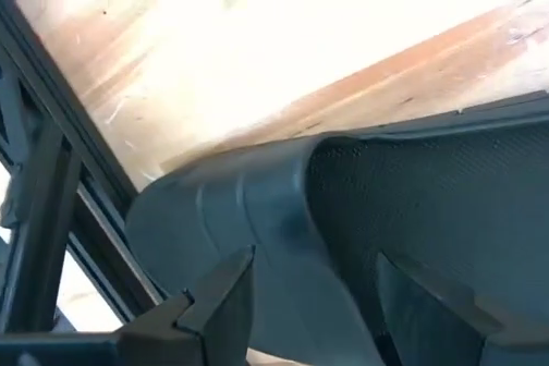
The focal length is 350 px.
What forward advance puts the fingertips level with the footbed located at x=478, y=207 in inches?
About 1.0 inches, forward only.
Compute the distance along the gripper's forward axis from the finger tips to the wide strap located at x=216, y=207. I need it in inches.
Still 1.3 inches.
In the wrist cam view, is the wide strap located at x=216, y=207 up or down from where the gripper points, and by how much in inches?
0.2 inches up relative to the gripper axis.
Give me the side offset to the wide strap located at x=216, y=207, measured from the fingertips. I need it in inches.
My estimate is 1.5 inches left.
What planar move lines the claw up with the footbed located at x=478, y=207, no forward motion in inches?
Slide 2.4 inches right and 0.3 inches up.
